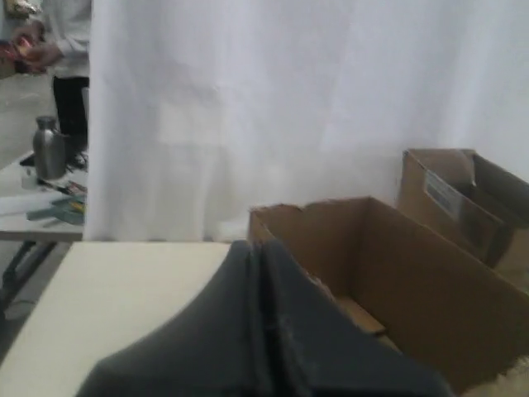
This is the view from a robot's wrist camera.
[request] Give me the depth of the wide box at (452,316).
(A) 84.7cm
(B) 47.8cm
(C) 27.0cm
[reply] (B) 47.8cm
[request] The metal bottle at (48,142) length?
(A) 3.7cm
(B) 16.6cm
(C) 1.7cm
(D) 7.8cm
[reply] (B) 16.6cm
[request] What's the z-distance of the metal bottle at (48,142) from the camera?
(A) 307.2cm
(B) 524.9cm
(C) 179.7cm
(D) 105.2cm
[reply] (D) 105.2cm
